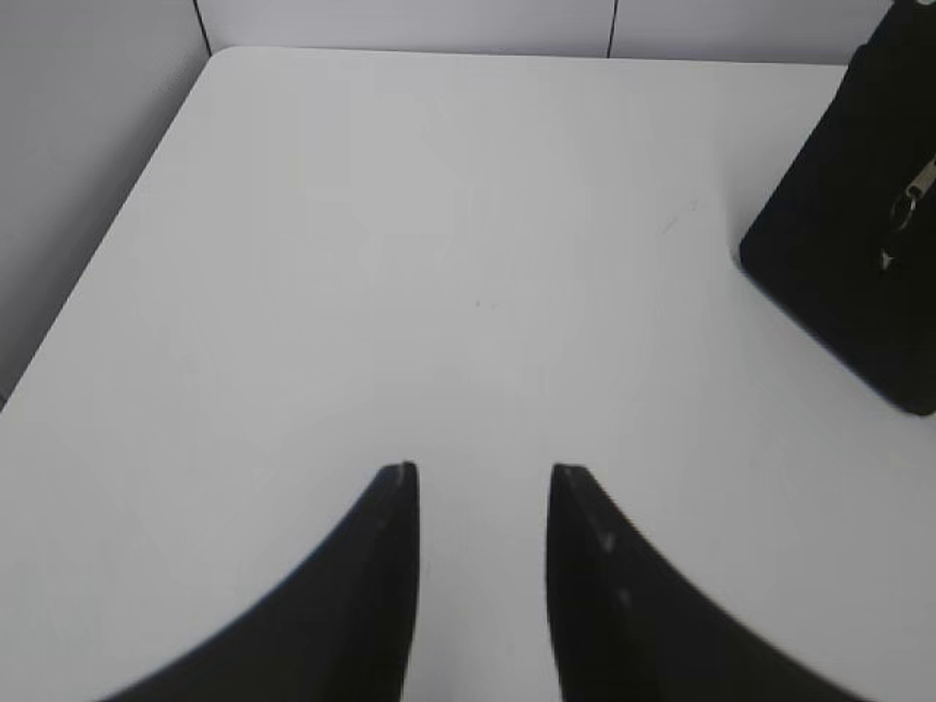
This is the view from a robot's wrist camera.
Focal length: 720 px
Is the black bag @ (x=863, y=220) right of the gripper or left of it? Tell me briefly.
Right.
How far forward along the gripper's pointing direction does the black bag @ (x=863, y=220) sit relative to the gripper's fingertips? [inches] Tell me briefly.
11.7 inches forward.
